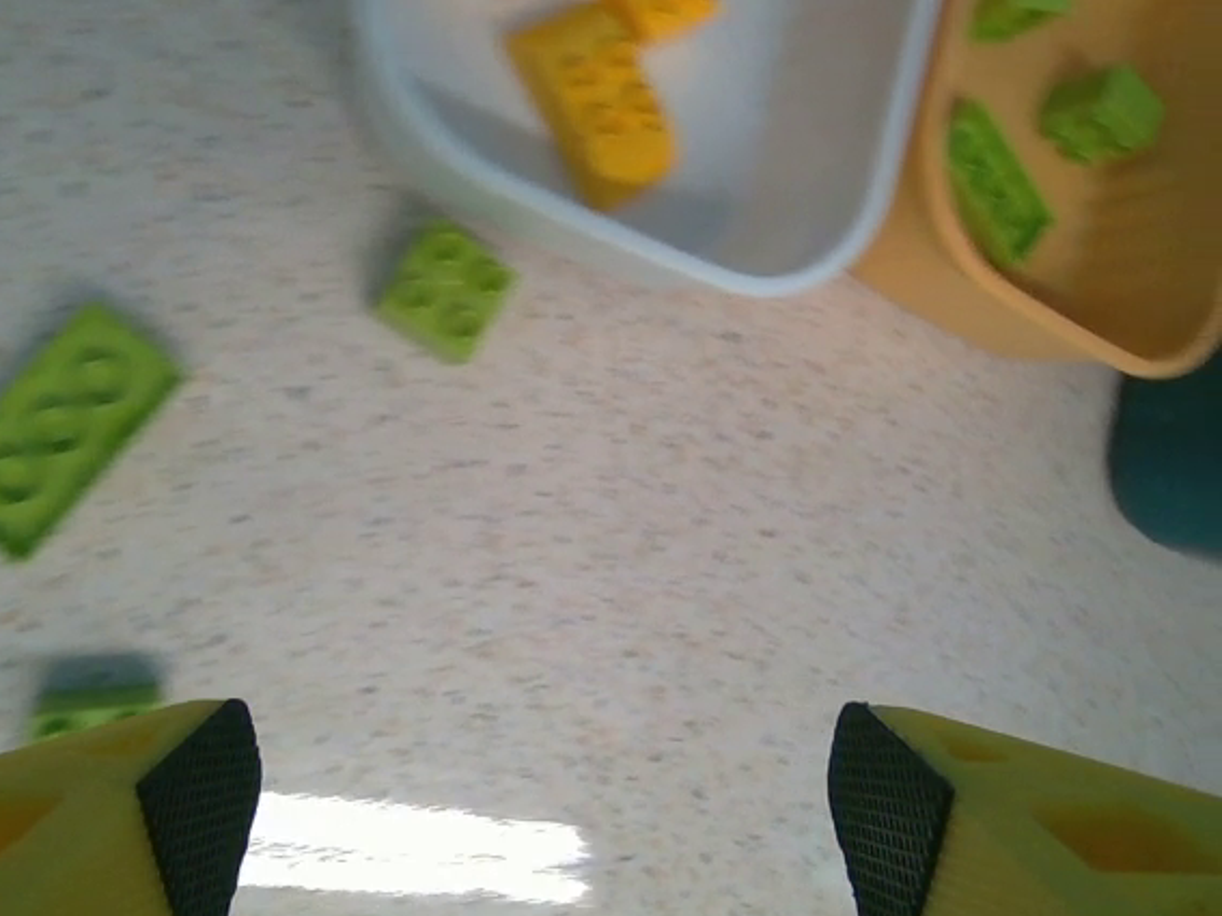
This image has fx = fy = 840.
Input: Is the yellow-orange lego at pixel (578, 61) narrow enough to grasp if the fingers open to 0.9 in? Write 1 for yes and 0 for no.
Output: 0
Input: Getting the yellow-orange lego at pixel (578, 61) to the white tray at pixel (794, 95) means moving it which way on screen, right or left?
Output: Right
Input: In this photo, which way must the orange tray at pixel (1119, 289) travel vertically to reach the yellow-orange lego at pixel (578, 61): up or down?
Output: Up
Input: Toward the white tray at pixel (794, 95): must the orange tray at pixel (1119, 289) shift left or right in the frame?
Output: Left
Input: Toward the orange tray at pixel (1119, 289) in the image: is the white tray at pixel (794, 95) moved up or down?
Output: Down
